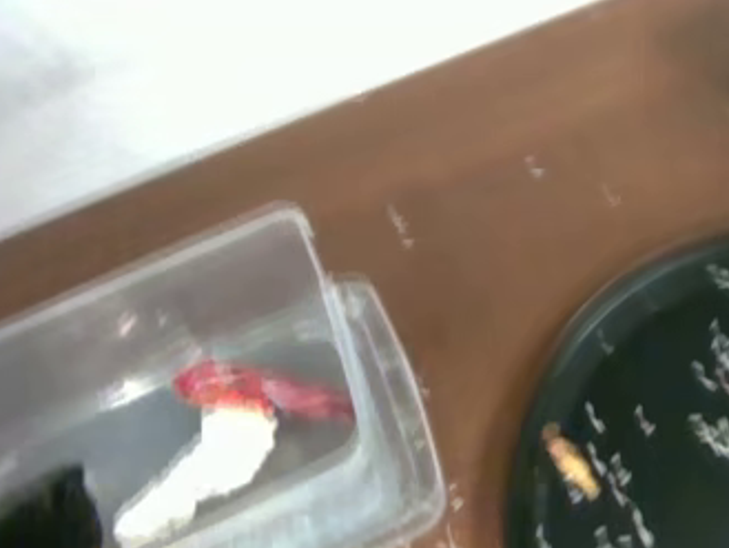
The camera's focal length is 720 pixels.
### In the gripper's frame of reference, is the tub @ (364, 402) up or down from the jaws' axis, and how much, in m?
Move the gripper 0.150m down.

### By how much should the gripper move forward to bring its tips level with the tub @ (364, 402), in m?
0.210m from the fingertips.

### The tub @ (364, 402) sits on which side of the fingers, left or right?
Left, that's it.

